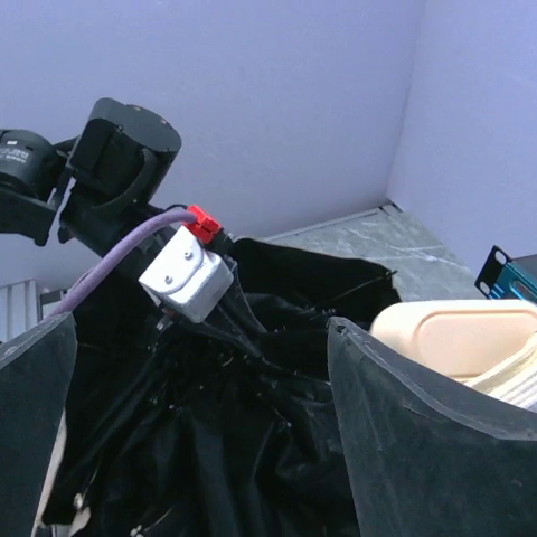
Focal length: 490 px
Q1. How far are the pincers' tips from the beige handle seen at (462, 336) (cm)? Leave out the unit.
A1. 9.0

